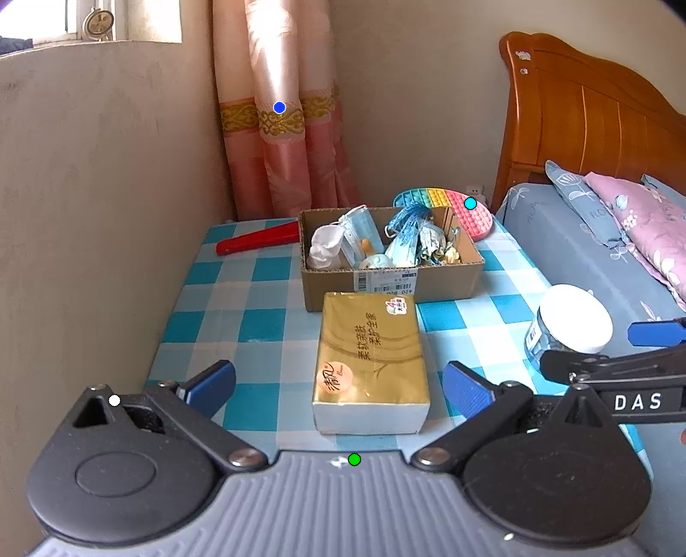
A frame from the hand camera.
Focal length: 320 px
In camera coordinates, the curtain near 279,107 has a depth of 50 cm.
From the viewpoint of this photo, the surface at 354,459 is 6 cm away.
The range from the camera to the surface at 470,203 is 61 cm.
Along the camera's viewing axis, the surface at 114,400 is 7 cm out.
